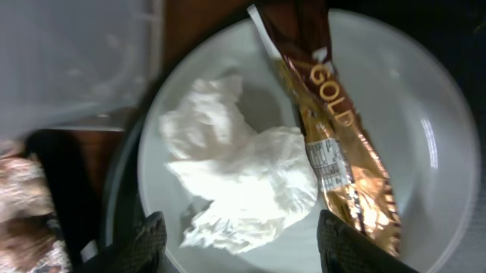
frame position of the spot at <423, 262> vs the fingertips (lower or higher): lower
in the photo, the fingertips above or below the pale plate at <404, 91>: below
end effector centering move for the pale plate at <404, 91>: right 3.6 in / up 1.4 in
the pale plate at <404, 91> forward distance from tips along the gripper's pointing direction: 2.5 in
